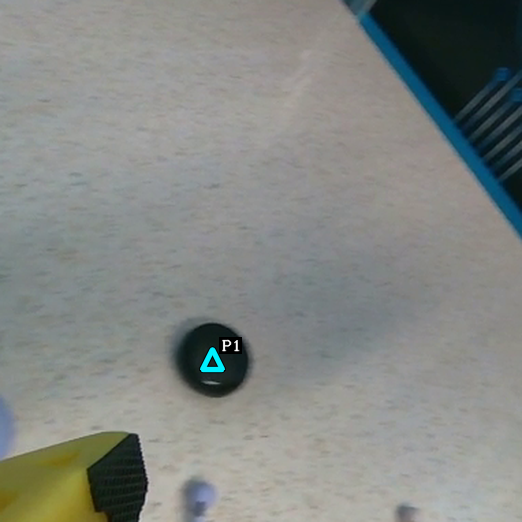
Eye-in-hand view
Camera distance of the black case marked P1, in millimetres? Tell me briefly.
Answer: Estimated at 337 mm.
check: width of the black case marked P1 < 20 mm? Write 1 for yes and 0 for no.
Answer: 0
